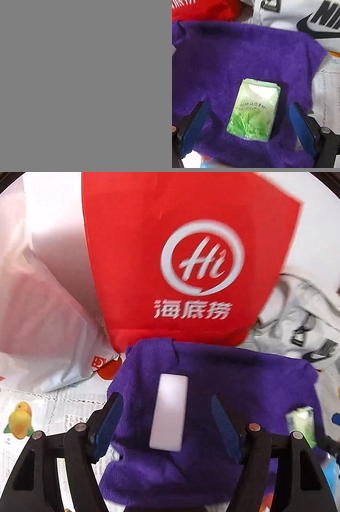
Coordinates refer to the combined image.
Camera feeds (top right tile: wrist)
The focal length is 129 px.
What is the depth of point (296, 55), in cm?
18.5
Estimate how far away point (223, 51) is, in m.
0.24
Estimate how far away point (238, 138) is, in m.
0.15
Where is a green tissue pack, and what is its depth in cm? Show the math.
Position in the image: (254, 110)
Endpoints: (234, 103), (275, 116)
Span in pixels = √((275 − 234)² + (116 − 103)²) = 43 px
Actual span ≈ 5.3 cm
Distance from the camera = focal length × actual span / span in pixels = 129 × 5.3 / 43 = 15.9 cm
